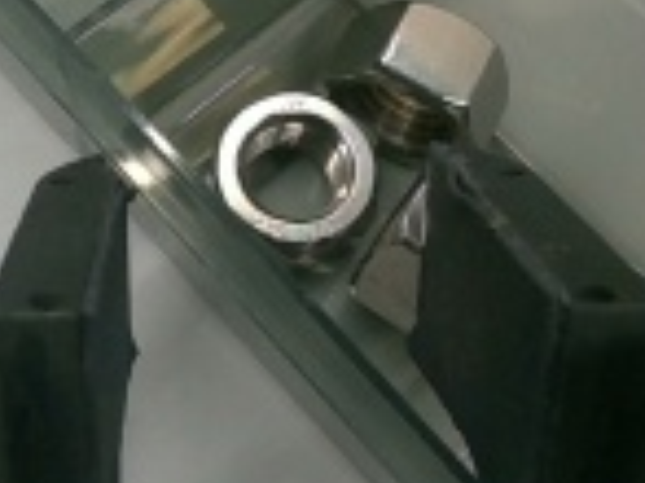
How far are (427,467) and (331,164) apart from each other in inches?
1.91

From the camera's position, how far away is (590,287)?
71 millimetres

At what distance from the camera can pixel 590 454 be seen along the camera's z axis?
0.073m

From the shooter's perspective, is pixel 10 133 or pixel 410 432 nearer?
pixel 410 432

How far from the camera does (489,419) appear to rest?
81mm

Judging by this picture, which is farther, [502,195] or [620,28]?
[620,28]

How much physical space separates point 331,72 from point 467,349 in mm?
44

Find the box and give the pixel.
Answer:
(217,274)

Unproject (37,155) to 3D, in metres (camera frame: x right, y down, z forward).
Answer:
(-0.040, -0.012, 0.130)

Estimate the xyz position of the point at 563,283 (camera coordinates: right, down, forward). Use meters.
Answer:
(0.017, 0.003, 0.071)

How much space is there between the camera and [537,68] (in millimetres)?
118

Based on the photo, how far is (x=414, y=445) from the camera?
79 millimetres

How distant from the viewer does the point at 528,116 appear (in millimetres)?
120

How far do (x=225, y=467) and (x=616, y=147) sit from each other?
6.3 cm

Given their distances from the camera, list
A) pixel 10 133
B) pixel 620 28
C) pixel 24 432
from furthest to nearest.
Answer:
pixel 10 133, pixel 620 28, pixel 24 432

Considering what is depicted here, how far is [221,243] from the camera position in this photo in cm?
8.5

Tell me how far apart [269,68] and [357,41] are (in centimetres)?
2.6

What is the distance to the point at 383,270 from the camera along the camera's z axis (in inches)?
4.00

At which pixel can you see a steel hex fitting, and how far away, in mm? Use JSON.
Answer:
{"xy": [423, 68], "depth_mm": 106}

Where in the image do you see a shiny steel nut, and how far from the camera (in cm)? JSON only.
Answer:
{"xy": [291, 164], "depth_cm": 12.3}
